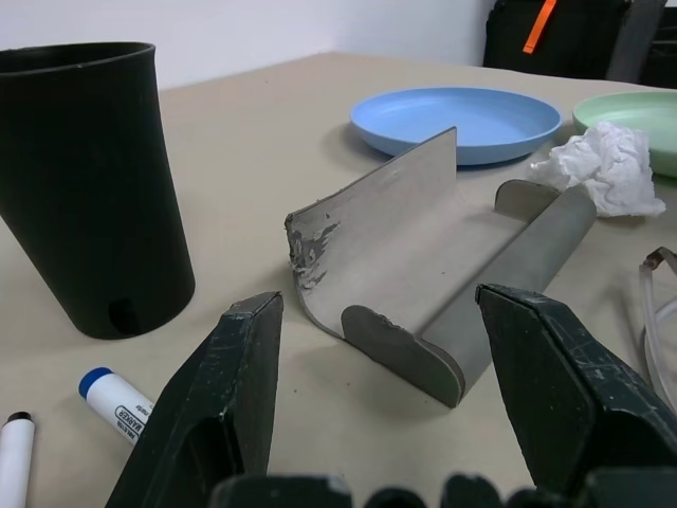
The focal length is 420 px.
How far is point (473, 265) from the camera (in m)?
0.216
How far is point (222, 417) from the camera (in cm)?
6.0
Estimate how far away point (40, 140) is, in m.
0.130
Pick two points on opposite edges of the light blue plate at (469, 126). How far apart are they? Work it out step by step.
Physical span ≈ 16.8 cm
Edges: (354, 126), (559, 126)
Span in the image = 559 - 354 = 205 px
